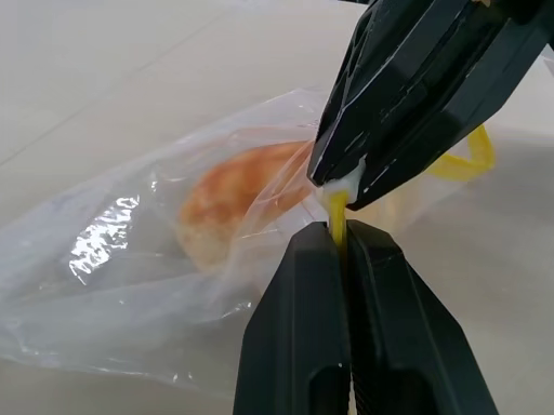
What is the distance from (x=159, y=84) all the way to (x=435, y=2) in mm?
274

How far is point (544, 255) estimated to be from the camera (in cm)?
20.9

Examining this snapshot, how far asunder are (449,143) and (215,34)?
38.0 centimetres

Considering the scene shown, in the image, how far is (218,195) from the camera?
0.192 meters

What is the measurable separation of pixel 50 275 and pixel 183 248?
0.054m

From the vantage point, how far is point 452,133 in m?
0.090

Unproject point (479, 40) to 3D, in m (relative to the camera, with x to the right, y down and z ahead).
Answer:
(0.042, -0.035, 0.086)

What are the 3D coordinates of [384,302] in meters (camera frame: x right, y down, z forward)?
(0.017, 0.015, 0.066)

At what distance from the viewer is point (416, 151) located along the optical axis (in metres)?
0.089

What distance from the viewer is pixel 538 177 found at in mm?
266

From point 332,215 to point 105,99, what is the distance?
0.847 feet

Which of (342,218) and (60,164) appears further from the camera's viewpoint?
(60,164)

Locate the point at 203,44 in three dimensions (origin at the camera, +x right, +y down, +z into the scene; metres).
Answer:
(-0.068, -0.151, 0.395)

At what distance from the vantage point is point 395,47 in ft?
0.275

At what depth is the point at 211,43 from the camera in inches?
15.72

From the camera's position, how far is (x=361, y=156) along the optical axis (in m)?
0.090

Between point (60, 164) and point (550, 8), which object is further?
point (60, 164)

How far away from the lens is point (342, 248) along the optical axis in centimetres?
8.5

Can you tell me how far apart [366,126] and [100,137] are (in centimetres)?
21.3

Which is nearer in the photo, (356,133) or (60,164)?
(356,133)
